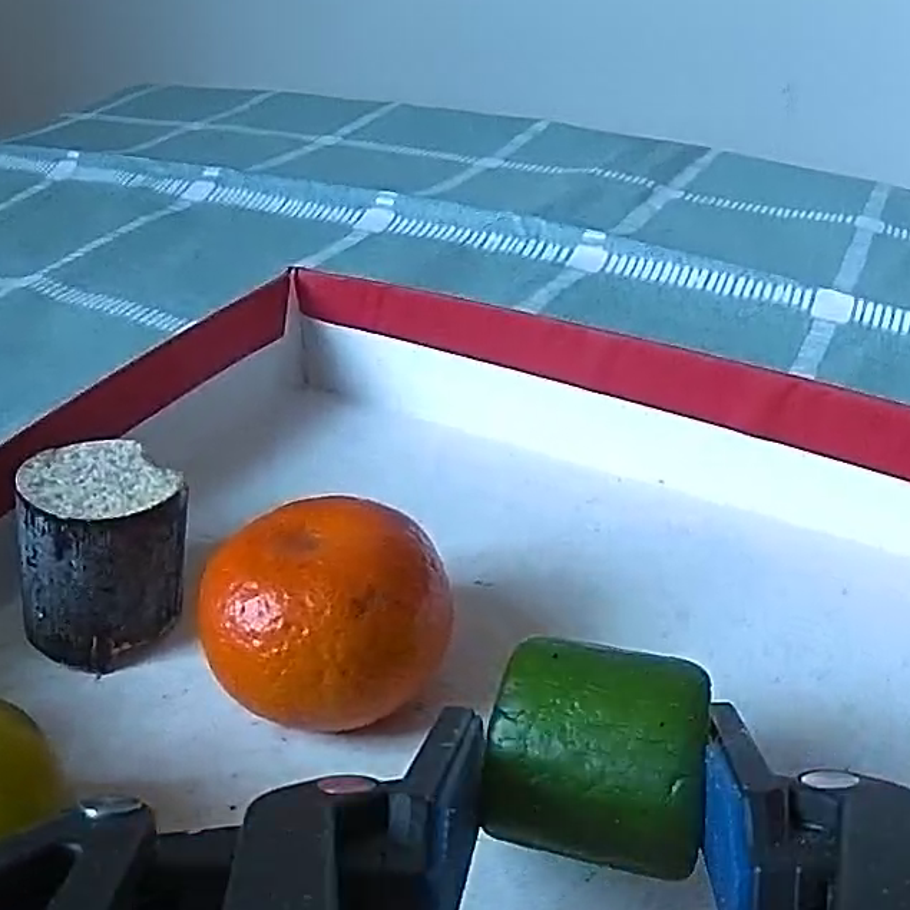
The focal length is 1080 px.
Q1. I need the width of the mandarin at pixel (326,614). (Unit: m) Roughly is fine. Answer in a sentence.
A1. The breadth of the mandarin at pixel (326,614) is about 0.05 m.

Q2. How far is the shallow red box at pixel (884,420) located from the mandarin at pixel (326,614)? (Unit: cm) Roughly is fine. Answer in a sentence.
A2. The direct distance between the shallow red box at pixel (884,420) and the mandarin at pixel (326,614) works out to 13 cm.

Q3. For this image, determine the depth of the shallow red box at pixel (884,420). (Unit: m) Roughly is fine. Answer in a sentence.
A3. From the viewpoint of this photo, the shallow red box at pixel (884,420) is 0.24 m away.

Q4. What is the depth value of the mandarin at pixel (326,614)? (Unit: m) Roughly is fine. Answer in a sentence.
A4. From the lens, the mandarin at pixel (326,614) is about 0.17 m away.

